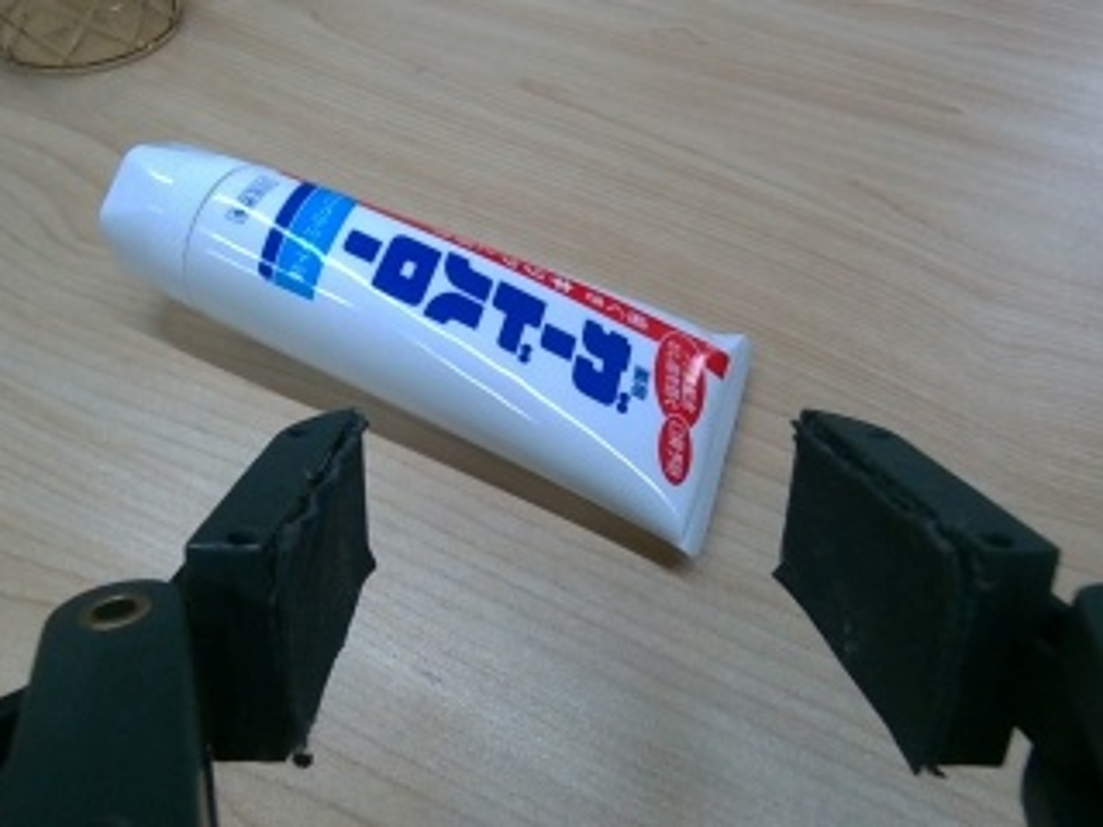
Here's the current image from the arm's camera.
What is the longest dimension of the white toothpaste tube near column 580, row 384? [cm] Reply in plain English.

I'd guess 15.3 centimetres.

Width across the white toothpaste tube near column 580, row 384, please. [cm] Reply in plain English.

I'd put it at 4.1 centimetres.

